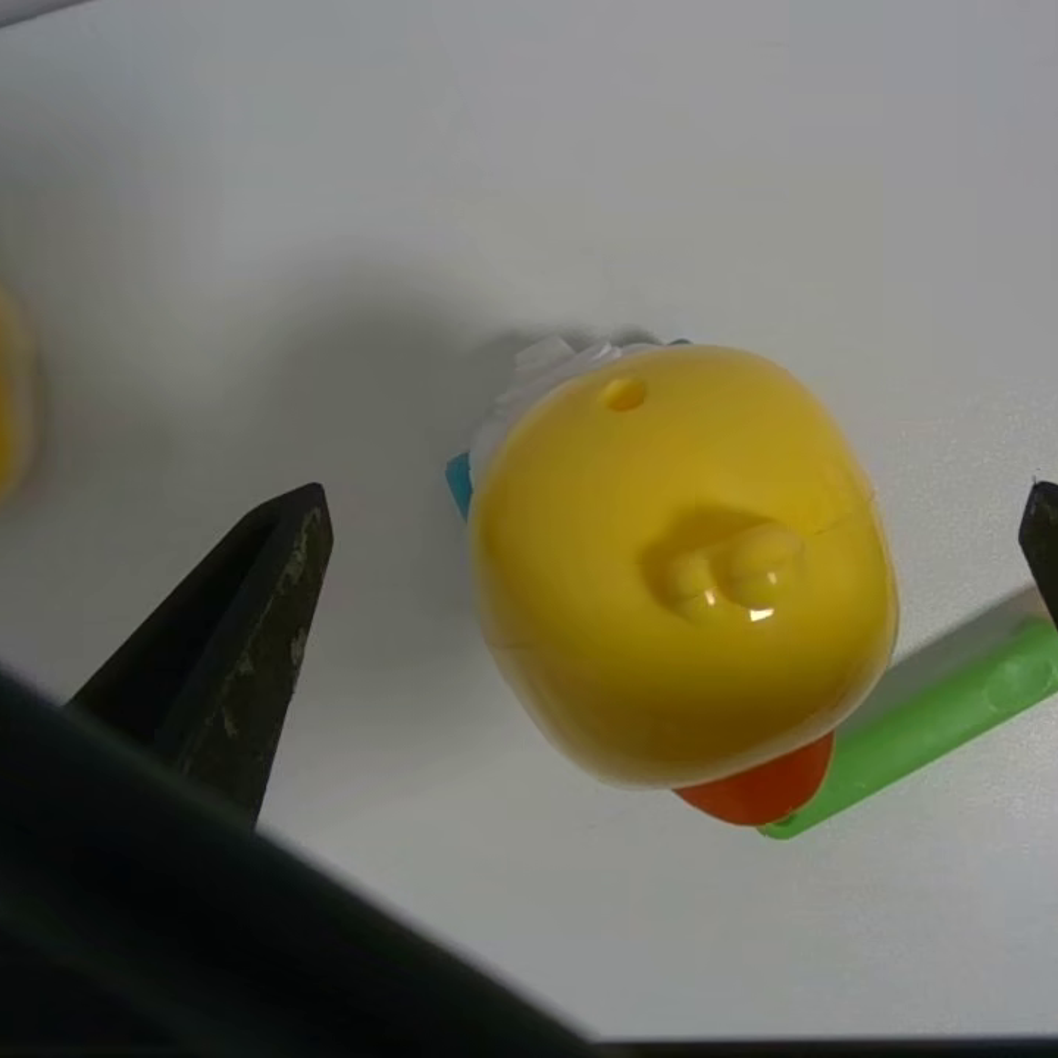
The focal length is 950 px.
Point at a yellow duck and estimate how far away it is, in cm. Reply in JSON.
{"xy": [682, 567], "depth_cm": 8.7}
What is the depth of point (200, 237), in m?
0.209
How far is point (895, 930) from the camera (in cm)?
21.6
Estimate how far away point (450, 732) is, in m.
0.212
